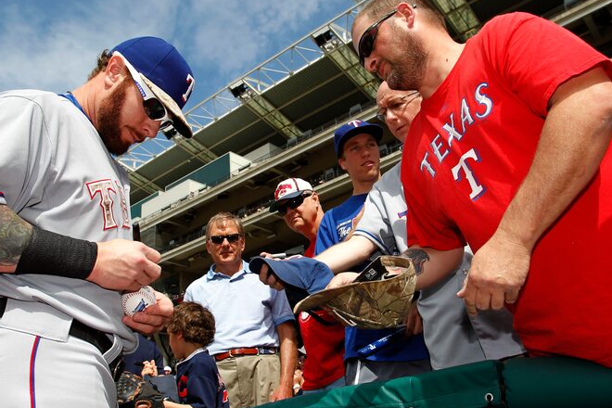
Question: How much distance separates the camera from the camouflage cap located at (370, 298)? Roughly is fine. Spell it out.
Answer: One hundred fourteen centimetres.

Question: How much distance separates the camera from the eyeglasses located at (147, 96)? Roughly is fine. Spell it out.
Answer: One hundred thirty-nine centimetres.

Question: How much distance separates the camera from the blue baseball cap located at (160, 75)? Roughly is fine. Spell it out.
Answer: One hundred forty-six centimetres.

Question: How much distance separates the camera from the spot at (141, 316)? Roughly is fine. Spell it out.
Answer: One hundred twenty-six centimetres.

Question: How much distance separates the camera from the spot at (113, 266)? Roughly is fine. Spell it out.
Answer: One hundred eleven centimetres.

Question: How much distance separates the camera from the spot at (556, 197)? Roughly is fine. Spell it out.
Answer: One hundred two centimetres.

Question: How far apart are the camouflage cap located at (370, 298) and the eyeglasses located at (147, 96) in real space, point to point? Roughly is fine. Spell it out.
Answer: Sixty-seven centimetres.

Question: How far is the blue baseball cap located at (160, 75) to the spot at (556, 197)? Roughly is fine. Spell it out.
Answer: Ninety-one centimetres.

